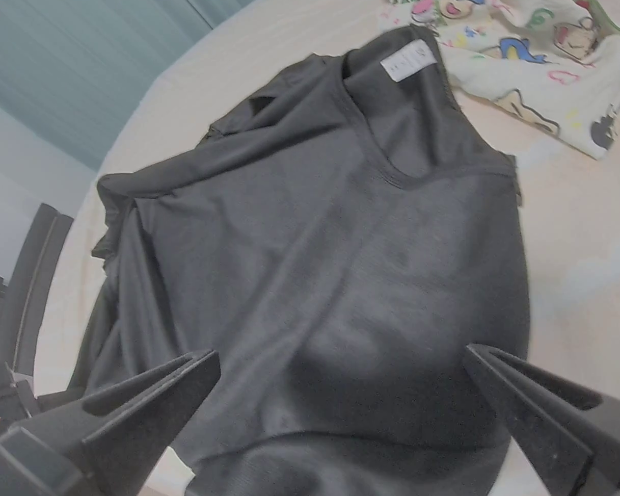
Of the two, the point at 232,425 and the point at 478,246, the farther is the point at 232,425.
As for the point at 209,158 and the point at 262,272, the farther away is the point at 209,158.
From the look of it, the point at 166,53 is 1.234 meters from the camera.
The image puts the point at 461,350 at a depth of 0.095 meters.
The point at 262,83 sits 0.320 meters from the camera.
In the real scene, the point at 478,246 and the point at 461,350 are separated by 0.048 meters, point to point.
